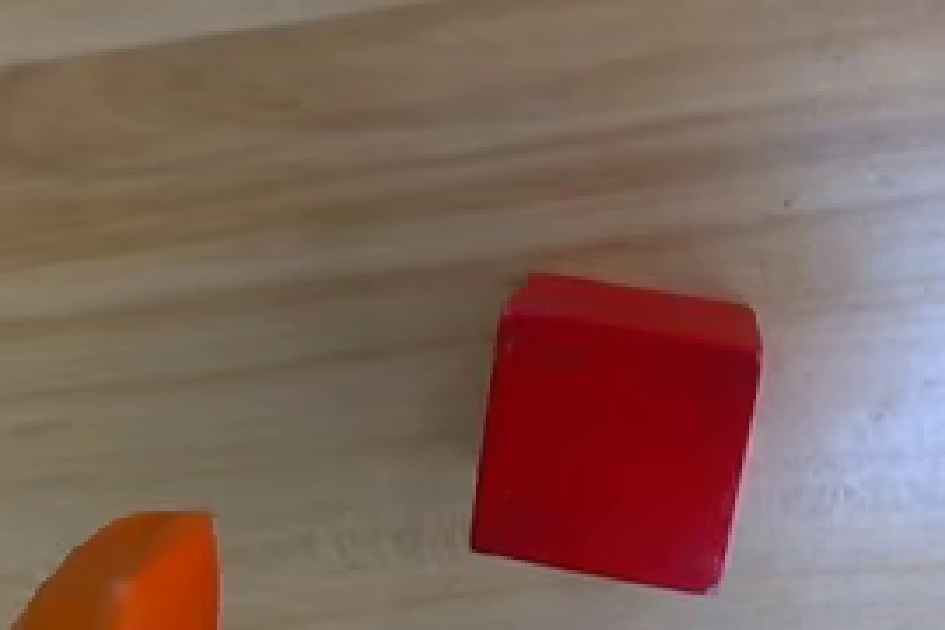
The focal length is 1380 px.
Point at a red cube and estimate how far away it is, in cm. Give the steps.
Position in the image: (621, 400)
Endpoints: (486, 412), (742, 452)
Apparent size = sqrt((742 - 486)**2 + (452 - 412)**2) = 259 px
Real size ~ 3.9 cm
Depth = focal length * real size / apparent size = 1380 * 3.9 / 259 = 20.8 cm
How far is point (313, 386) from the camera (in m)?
0.255
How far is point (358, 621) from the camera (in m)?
0.267
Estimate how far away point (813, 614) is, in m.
0.257
